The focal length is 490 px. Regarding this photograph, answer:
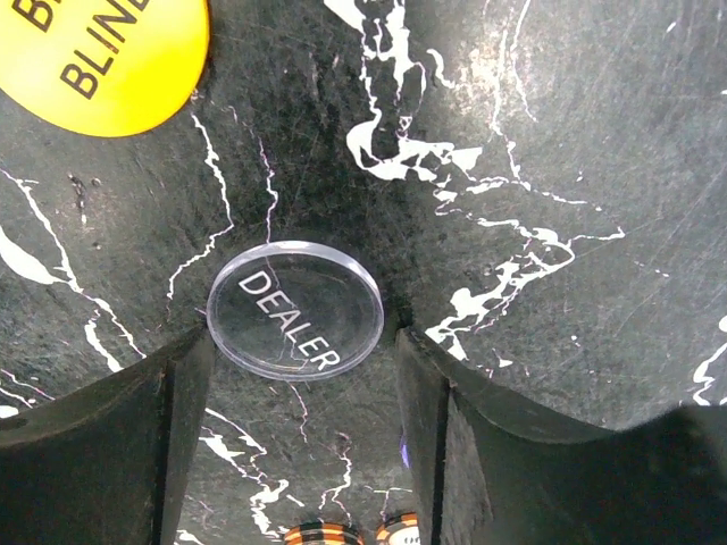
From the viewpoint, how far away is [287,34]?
0.098 meters

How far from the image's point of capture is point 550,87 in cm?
10.9

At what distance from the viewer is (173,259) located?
0.425 feet

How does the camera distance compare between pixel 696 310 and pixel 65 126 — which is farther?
pixel 696 310

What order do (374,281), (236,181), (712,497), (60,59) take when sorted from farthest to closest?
(374,281) > (236,181) > (60,59) > (712,497)

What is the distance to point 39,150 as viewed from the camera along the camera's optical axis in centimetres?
10.9

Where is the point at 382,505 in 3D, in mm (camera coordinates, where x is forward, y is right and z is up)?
(215, 8, -102)

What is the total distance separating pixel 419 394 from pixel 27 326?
0.118m

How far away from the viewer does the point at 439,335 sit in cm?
15.3

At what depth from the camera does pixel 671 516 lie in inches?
1.63

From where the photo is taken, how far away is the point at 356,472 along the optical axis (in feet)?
0.650

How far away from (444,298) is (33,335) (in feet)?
0.411

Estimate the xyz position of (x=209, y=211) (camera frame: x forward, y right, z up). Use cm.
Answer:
(12.2, -3.9, 1.5)

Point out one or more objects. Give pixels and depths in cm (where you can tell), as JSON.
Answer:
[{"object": "marbled table", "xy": [583, 170], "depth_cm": 12.2}, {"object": "clear DEALER button", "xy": [295, 309]}, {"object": "yellow BIG BLIND button", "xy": [77, 52], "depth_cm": 9.4}]

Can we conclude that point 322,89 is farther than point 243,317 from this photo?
No

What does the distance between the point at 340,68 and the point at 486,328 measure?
0.088 m

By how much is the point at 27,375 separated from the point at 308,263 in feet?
0.344

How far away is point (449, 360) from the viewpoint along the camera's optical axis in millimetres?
113
